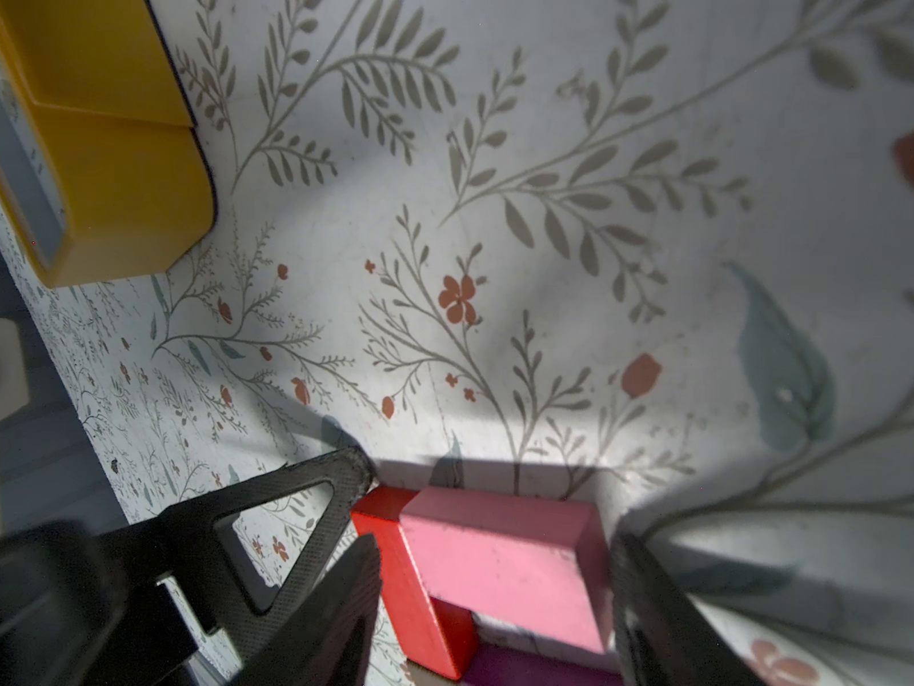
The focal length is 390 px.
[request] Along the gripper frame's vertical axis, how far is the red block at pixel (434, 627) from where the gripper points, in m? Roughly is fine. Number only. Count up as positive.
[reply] -0.05
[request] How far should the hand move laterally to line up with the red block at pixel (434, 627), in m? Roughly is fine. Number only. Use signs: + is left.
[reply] 0.02
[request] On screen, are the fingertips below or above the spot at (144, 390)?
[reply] below
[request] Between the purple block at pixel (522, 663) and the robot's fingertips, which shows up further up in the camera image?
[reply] the robot's fingertips
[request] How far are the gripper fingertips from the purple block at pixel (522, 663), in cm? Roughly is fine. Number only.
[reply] 6
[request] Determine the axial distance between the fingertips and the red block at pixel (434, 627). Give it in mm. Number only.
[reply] 12
